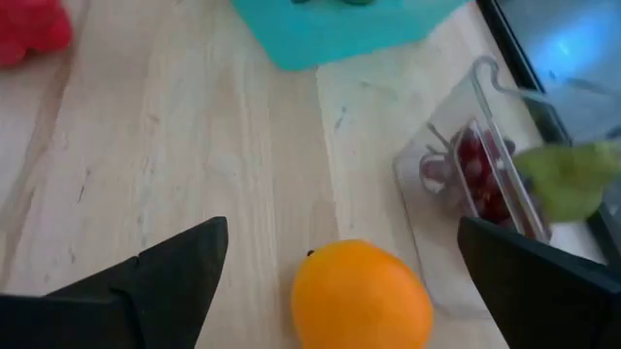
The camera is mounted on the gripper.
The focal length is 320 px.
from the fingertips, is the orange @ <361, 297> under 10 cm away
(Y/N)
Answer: Y
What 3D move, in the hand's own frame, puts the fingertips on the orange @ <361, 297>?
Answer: 1.4 cm right; 5.4 cm down; 2.8 cm forward
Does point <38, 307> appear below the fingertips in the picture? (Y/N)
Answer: Y
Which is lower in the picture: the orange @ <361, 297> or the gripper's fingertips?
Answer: the orange @ <361, 297>
